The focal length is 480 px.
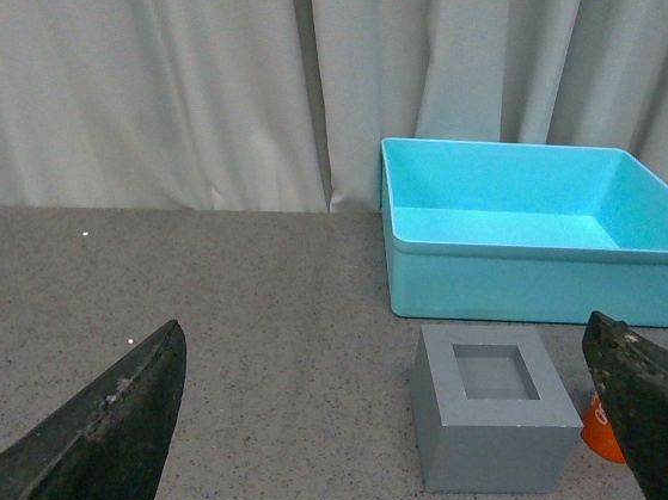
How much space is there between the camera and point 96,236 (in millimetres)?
601

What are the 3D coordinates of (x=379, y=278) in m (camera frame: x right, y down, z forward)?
(0.051, 0.033, 0.542)

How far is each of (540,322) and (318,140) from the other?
0.339 metres

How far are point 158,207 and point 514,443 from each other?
0.536m

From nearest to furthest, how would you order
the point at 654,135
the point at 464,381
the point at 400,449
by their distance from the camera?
the point at 464,381 < the point at 400,449 < the point at 654,135

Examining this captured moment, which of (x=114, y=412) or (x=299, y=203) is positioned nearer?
(x=114, y=412)

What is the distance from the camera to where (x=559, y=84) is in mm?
595

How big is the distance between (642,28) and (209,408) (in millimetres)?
616

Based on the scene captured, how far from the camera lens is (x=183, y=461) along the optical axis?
35.4cm

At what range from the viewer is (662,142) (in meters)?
0.630

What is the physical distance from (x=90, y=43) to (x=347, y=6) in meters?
0.293

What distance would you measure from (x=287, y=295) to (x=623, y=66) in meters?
0.484

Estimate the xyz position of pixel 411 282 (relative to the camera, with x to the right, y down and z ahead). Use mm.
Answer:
(74, 31, 453)

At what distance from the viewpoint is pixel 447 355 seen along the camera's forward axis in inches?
13.53

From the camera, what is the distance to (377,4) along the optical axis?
520mm

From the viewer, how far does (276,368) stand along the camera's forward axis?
16.92 inches

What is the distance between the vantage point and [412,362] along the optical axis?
0.441 m

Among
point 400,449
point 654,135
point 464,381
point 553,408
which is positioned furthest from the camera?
point 654,135

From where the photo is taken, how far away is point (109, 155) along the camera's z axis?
61.4 cm

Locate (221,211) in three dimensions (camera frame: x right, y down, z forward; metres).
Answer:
(-0.156, -0.053, 0.661)

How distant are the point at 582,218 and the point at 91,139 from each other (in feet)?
2.179

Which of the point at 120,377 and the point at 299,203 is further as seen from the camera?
the point at 299,203

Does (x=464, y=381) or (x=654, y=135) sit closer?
(x=464, y=381)
